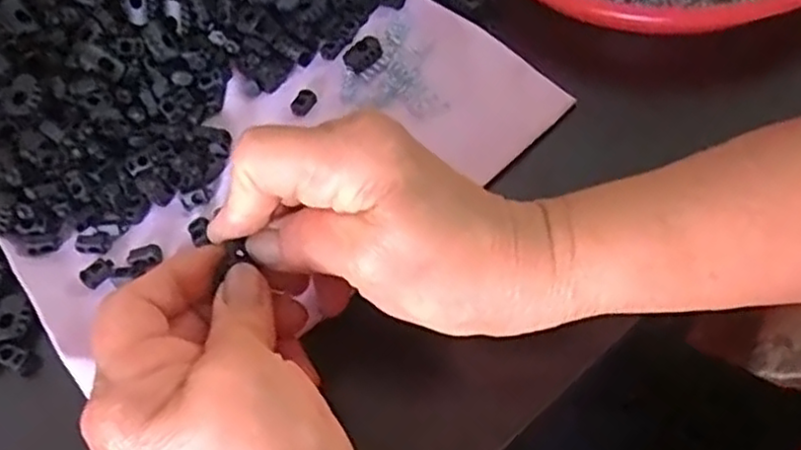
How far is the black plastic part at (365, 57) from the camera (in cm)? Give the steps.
Edges: (348, 68), (378, 40)
Actual span ≈ 2.2 cm
Span in the image = sqrt((378 - 348)^2 + (68 - 40)^2) = 41 px
Focal length ≈ 710 px
Depth = focal length * actual span / span in the image = 710 * 2.2 / 41 = 38.1 cm
